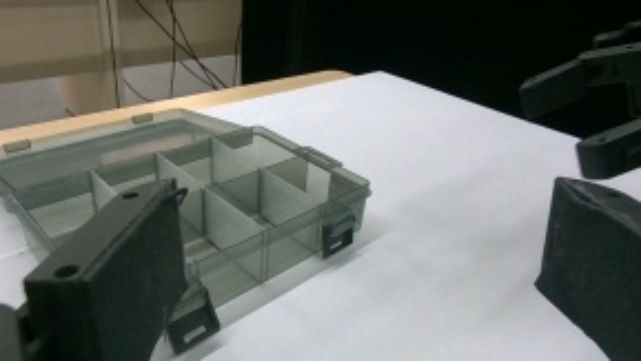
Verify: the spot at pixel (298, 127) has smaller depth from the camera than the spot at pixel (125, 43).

yes

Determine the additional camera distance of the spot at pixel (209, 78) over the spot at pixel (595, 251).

121.8 centimetres

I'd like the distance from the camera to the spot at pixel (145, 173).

35.4 centimetres

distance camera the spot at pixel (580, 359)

27.1 centimetres

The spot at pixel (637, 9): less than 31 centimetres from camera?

no

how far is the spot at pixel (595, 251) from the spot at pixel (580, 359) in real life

23.1 centimetres

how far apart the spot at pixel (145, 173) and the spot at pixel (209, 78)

100.0 centimetres

